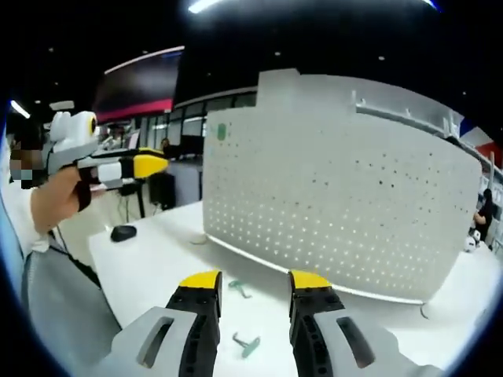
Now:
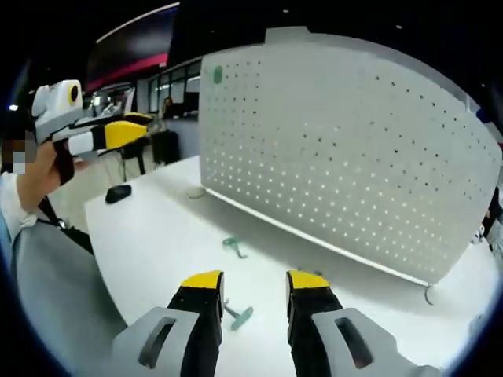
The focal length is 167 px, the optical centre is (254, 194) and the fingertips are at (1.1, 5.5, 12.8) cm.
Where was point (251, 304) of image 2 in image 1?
[258, 335]
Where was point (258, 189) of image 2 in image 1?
[258, 234]
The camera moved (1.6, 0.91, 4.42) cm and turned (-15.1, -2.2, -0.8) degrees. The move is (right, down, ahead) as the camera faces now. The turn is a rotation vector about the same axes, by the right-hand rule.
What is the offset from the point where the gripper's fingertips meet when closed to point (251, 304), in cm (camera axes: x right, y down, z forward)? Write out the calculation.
In image 1: (258, 335)
Lens distortion: too large to triangulate
Depth by eye: about 20.8 cm
Right of the camera: about -0.4 cm
Down from the camera: about 16.2 cm
From the fingertips = (right, down, depth) - fingertips = (-0.4, 16.2, 20.8) - (1.1, 5.5, 12.8) = (-1.5, 10.7, 8.0) cm
Is that point where the fingertips would close? no
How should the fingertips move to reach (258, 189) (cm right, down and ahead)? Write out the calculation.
In image 1: (258, 234)
Lens distortion: small
Without the rotation = (258, 234) rotated by (15.1, 2.2, 0.8) degrees = (264, 189)
Disparity in x = 264 - 258 = 6 px, too small to triangulate
Depth by eye: about 36.1 cm
Right of the camera = (x - centre x) * depth / focal length = (258 - 254) * 36.1 / 167 = 0.9 cm
Down from the camera = (y - centre y) * depth / focal length = (189 - 194) * 36.1 / 167 = -1.1 cm
From the fingertips = (right, down, depth) - fingertips = (0.9, -1.1, 36.1) - (1.1, 5.5, 12.8) = (-0.2, -6.6, 23.3) cm
Is that point where the fingertips would close? no
